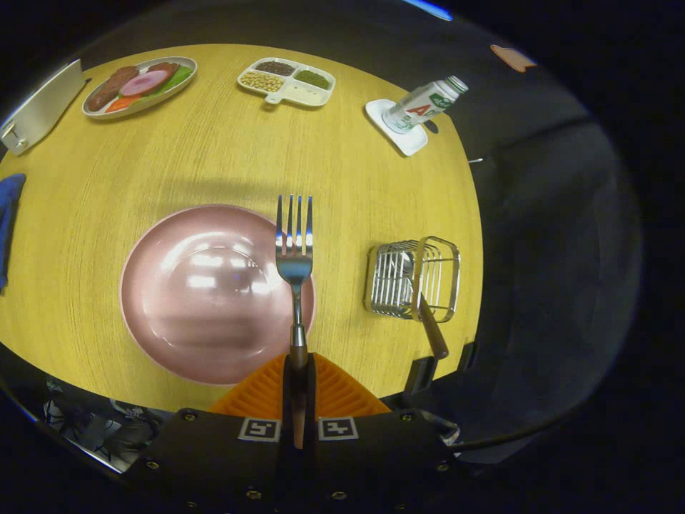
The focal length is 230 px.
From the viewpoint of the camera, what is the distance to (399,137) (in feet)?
1.278

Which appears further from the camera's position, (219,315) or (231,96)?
(231,96)

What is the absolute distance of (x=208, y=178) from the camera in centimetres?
22.5

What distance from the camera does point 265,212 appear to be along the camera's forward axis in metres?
0.255

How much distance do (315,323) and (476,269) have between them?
0.400 meters

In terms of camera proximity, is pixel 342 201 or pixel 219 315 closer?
pixel 219 315

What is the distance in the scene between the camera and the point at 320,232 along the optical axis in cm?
28.8

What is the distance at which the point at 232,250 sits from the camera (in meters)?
0.224

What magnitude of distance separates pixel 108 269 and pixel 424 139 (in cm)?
59.6

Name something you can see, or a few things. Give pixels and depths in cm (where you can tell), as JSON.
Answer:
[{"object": "fork", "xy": [295, 260], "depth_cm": 12.8}, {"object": "wire cutlery holder", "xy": [412, 278]}, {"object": "food platter", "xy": [140, 86]}, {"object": "spoon", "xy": [427, 325], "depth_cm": 20.4}, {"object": "pink plate", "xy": [162, 299], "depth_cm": 18.2}, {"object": "bottle", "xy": [424, 106], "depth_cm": 30.0}]

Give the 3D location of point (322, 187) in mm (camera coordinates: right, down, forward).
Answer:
(-24, -106, 297)

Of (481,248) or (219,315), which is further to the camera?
(481,248)

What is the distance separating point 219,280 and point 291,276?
132 mm

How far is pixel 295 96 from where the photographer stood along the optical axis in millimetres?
287

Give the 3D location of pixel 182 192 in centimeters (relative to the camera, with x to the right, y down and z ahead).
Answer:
(-17.6, -8.7, 20.9)

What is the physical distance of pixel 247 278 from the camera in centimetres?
23.0

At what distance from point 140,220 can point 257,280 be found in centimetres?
15.8

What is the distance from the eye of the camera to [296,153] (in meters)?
0.285
